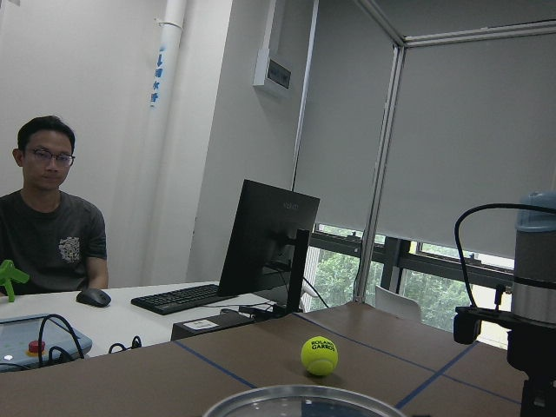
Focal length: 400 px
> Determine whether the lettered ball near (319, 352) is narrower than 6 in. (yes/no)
Yes.
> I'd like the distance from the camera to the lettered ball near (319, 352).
724 mm.
